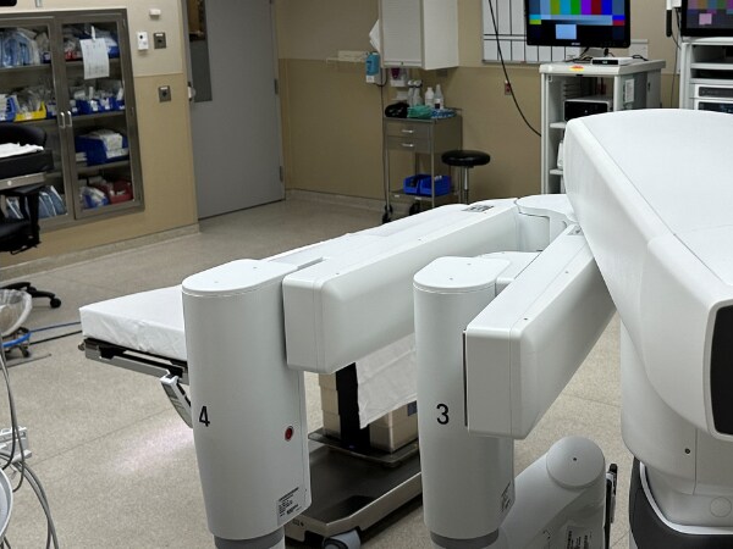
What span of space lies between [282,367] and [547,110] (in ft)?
14.0

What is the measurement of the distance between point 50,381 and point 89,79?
2.51 meters

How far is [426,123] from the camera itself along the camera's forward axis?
23.6 ft

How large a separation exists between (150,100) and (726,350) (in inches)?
243

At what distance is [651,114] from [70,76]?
16.5 feet

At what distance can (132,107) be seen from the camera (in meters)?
6.87

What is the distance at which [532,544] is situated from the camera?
2.39 m

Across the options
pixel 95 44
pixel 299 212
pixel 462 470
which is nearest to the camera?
pixel 462 470

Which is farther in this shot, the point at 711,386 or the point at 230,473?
the point at 230,473

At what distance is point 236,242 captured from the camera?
23.6ft

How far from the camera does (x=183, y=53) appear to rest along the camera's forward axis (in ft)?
23.6

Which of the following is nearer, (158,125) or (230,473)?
(230,473)

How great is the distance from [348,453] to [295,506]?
1407 millimetres

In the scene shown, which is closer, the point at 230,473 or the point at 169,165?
the point at 230,473

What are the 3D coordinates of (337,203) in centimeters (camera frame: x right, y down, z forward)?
(-20, -52, 833)

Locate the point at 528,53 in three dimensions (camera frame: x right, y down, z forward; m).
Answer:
(1.00, -1.36, 7.00)

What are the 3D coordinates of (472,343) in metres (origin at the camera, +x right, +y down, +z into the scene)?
(0.15, 0.10, 1.62)

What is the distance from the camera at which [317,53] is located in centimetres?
806

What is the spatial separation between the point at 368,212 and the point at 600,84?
2.24 metres

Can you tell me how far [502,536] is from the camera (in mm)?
2225

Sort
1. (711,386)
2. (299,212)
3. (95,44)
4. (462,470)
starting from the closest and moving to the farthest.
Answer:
1. (711,386)
2. (462,470)
3. (95,44)
4. (299,212)

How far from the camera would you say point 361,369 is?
3.37 m

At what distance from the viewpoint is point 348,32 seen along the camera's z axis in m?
7.79
